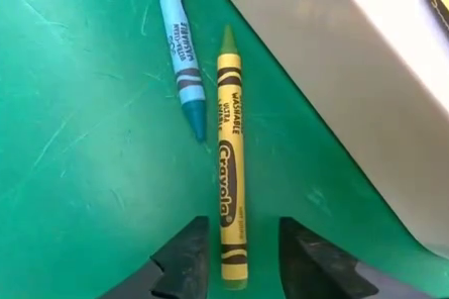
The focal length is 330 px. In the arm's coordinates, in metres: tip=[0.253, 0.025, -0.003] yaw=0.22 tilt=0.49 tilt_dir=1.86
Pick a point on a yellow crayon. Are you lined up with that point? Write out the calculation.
Yellow crayon: pixel (229, 161)
Spot straight below the gripper: (250, 234)
Offset right in the picture ~ -0.007 m
Offset up in the picture ~ 0.024 m
Picture right, in the arm's axes = (cos(yaw), sin(yaw)) = (cos(0.22), sin(0.22)) = (0.976, 0.218)
Picture up, in the arm's axes = (-sin(yaw), cos(yaw)) = (-0.218, 0.976)
Move = offset right * picture right + offset up * picture up = -0.007 * (0.976, 0.218) + 0.024 * (-0.218, 0.976) = (-0.012, 0.022) m
New position = tip + move = (0.253, 0.025) + (-0.012, 0.022) = (0.241, 0.047) m
Length of the move = sqrt((-0.012)**2 + 0.022**2) = 0.025 m
Lined up (within 0.02 m)? 0.025 >= 0.02, so no
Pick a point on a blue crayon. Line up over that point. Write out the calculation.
Blue crayon: pixel (183, 62)
Spot straight below the gripper: (250, 234)
Offset right in the picture ~ -0.023 m
Offset up in the picture ~ 0.059 m
Picture right, in the arm's axes = (cos(yaw), sin(yaw)) = (cos(0.22), sin(0.22)) = (0.976, 0.218)
Picture up, in the arm's axes = (-sin(yaw), cos(yaw)) = (-0.218, 0.976)
Move = offset right * picture right + offset up * picture up = -0.023 * (0.976, 0.218) + 0.059 * (-0.218, 0.976) = (-0.035, 0.053) m
New position = tip + move = (0.253, 0.025) + (-0.035, 0.053) = (0.218, 0.078) m
Length of the move = sqrt((-0.035)**2 + 0.053**2) = 0.064 m
Lined up already (within 0.02 m)? 0.064 >= 0.02, so no
